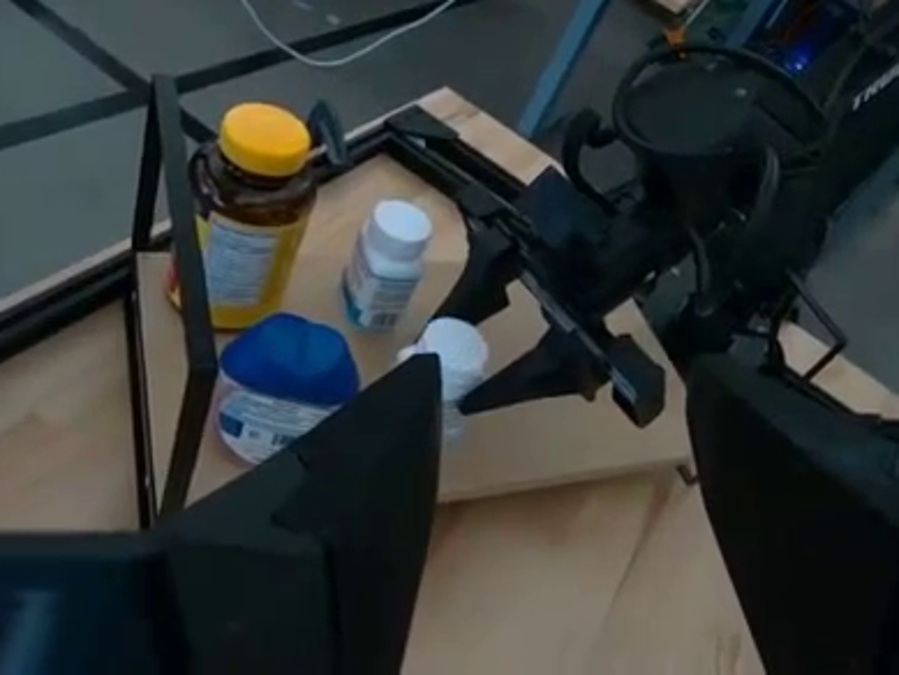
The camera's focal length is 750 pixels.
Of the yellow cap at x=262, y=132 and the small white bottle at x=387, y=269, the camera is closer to the yellow cap.
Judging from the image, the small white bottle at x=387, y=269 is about 91 millimeters long.
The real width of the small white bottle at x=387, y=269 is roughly 45 millimeters.
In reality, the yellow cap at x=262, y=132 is 48 millimeters wide.
